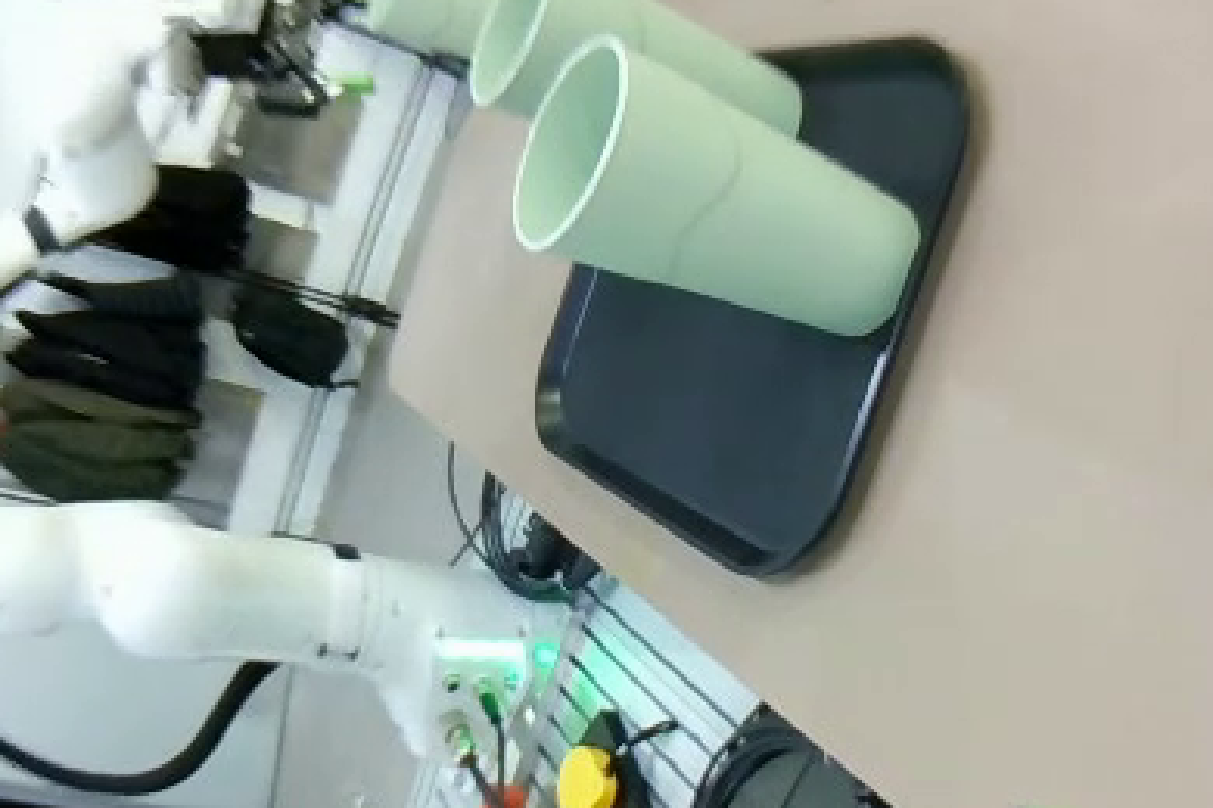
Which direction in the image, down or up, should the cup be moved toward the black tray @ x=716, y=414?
Down.

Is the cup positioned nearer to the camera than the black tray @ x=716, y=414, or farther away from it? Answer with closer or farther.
Closer.

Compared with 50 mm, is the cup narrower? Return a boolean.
False

